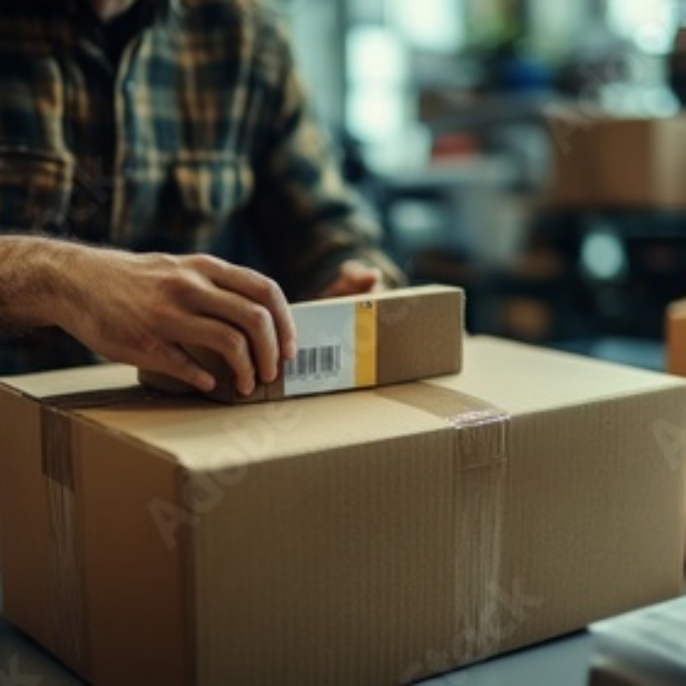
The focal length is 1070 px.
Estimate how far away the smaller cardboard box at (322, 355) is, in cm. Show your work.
Edge pixels: (137, 372), (464, 327)
True size ≈ 25.4 cm
Size in pixels = √((464 − 137)² + (372 − 327)²) = 330 px
Distance from the camera = focal length × true size / size in pixels = 1070 × 25.4 / 330 = 82.4 cm
